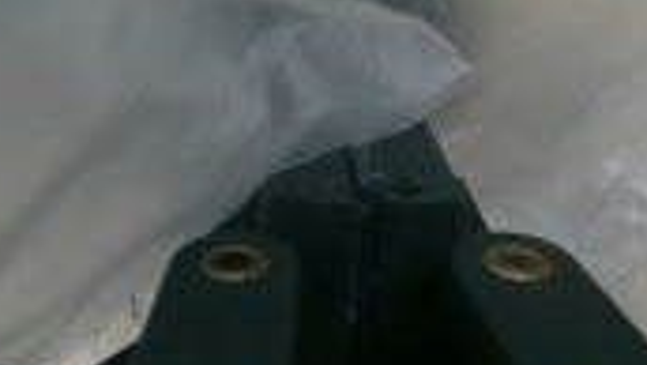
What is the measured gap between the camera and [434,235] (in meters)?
0.081

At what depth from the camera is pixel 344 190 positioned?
0.086 meters

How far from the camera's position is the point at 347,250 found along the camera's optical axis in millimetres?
83

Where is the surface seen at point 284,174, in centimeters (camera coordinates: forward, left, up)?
(8.9, 0.4, 0.1)

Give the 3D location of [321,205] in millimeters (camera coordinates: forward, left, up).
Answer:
(83, 0, -2)

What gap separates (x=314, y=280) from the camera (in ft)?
0.275

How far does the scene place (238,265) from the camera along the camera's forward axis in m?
0.076

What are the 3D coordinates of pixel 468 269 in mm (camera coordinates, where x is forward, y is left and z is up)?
(74, -12, -7)

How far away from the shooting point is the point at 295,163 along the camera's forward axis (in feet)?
0.304

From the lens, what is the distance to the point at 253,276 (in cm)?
7.3

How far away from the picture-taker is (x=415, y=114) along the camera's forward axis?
10.2 cm

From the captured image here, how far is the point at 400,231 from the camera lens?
81 mm
